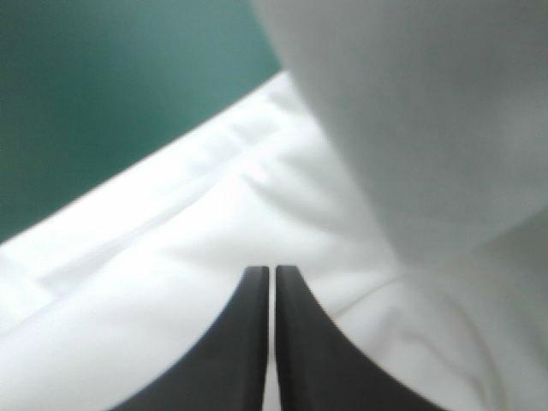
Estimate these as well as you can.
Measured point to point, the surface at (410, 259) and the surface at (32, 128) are 156 millimetres apart.
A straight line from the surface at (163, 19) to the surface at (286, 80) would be 52 millimetres long.
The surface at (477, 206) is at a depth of 170 millimetres.
